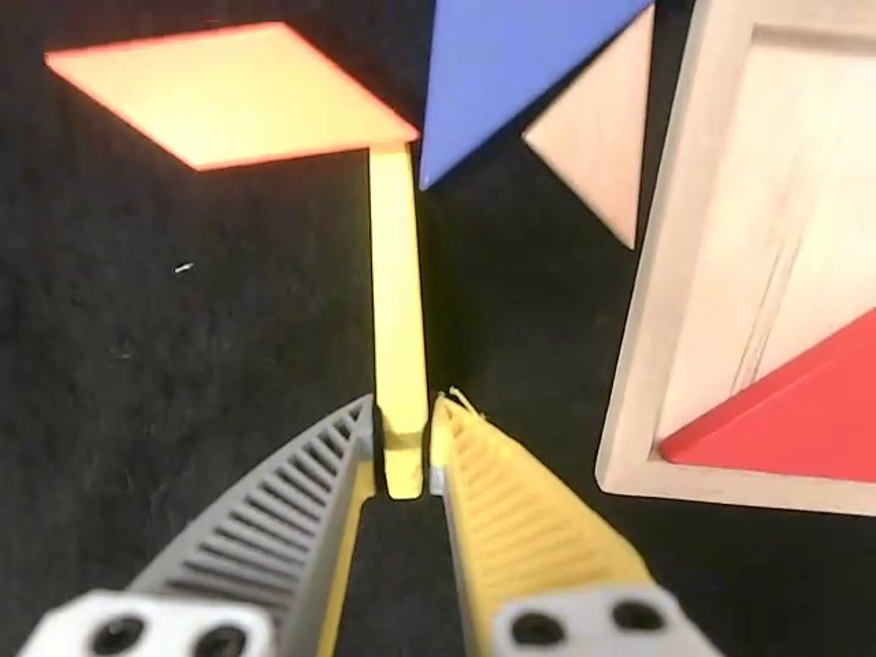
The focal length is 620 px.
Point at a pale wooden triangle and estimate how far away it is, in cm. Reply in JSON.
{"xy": [602, 130], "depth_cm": 12.8}
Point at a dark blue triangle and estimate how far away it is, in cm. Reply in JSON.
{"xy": [513, 62], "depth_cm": 12.2}
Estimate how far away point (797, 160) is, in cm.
13.3
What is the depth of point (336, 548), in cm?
9.4
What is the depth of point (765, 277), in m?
0.143
